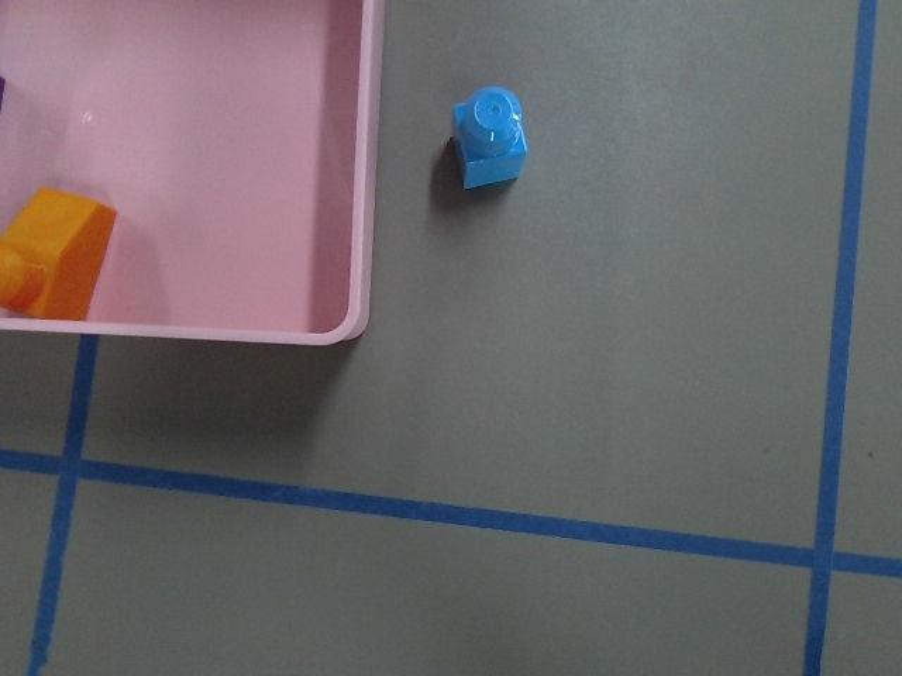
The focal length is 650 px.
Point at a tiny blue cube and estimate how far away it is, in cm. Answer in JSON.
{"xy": [489, 134], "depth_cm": 29.9}
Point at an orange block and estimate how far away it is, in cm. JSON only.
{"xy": [54, 242], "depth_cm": 31.0}
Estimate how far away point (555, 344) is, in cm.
34.4
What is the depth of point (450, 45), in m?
0.358
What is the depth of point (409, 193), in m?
0.350
